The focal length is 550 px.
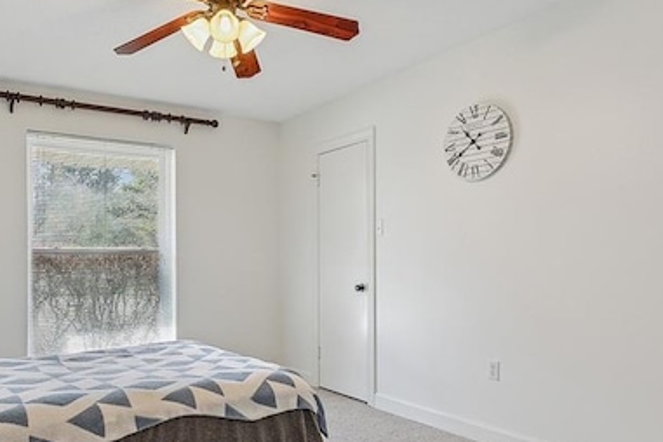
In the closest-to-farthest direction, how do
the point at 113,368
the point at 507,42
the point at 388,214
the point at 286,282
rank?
the point at 113,368
the point at 507,42
the point at 388,214
the point at 286,282

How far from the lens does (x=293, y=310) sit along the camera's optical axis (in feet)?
16.8

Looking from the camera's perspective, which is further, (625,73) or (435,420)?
(435,420)

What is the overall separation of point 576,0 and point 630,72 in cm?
51

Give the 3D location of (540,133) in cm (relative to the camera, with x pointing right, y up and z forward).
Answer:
(114, 48, 331)

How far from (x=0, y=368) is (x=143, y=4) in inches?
79.4

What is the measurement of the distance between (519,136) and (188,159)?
2675mm

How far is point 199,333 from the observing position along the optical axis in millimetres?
4697

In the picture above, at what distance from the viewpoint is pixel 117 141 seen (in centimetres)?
433

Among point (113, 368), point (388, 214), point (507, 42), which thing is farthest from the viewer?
point (388, 214)

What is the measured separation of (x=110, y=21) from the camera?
302cm

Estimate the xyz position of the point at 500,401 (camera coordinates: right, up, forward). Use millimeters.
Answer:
(982, -1081, 3399)

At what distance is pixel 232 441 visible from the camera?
2.25 metres

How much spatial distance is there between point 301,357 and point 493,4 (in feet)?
10.6

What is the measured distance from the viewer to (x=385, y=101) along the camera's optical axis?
428cm

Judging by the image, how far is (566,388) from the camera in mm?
3113

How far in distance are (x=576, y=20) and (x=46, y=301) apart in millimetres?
3917

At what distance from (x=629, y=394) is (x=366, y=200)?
85.3 inches

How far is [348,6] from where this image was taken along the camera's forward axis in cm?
305

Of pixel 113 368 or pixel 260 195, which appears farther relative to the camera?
pixel 260 195

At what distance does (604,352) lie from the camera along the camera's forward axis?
2.97 metres

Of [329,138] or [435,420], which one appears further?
[329,138]

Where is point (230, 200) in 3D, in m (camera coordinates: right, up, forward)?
(-0.94, 0.18, 4.99)
